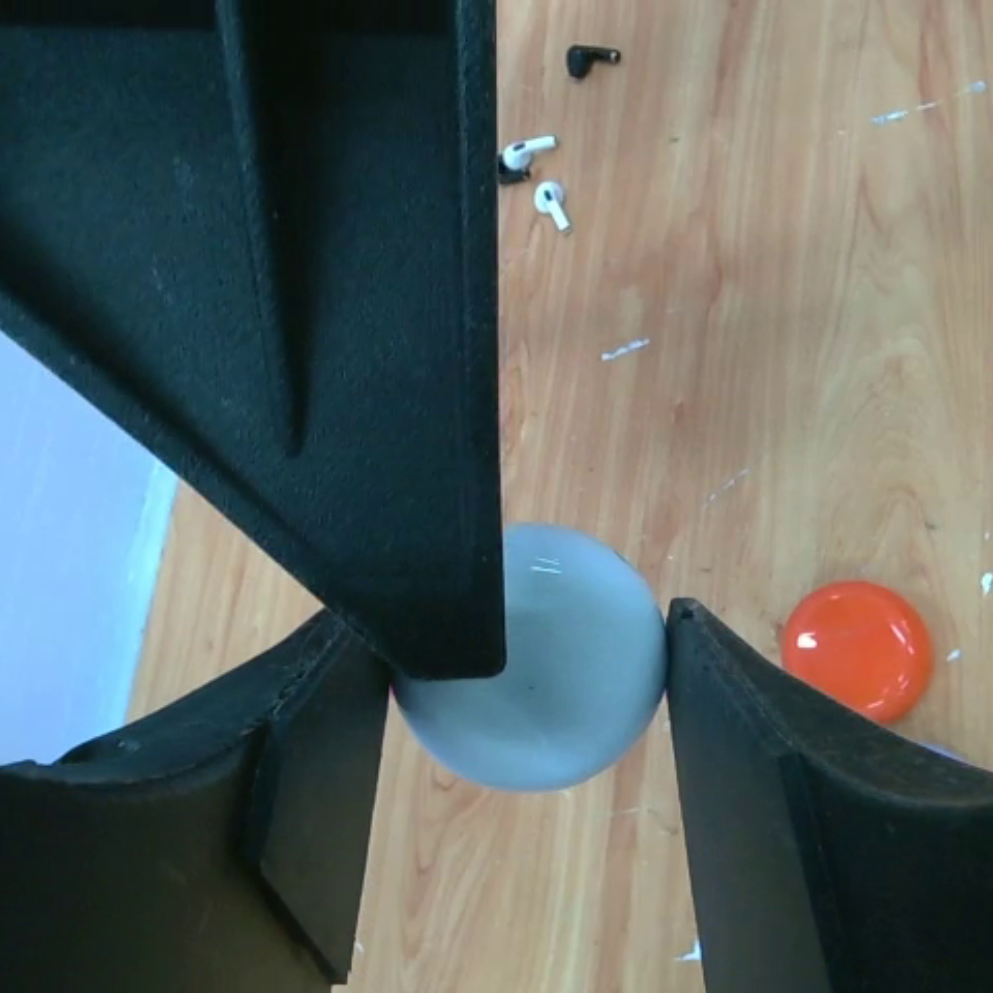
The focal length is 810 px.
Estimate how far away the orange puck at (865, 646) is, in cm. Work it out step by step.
Physical span ≈ 4.7 cm
Endpoints: (798, 607), (928, 683)
Apparent span = √((928 - 798)² + (683 - 607)²) = 151 px
Depth = focal length · physical span / apparent span = 810 · 4.7 / 151 = 25.2 cm
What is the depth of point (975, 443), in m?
0.28
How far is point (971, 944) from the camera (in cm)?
5.0
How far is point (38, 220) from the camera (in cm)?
7.9
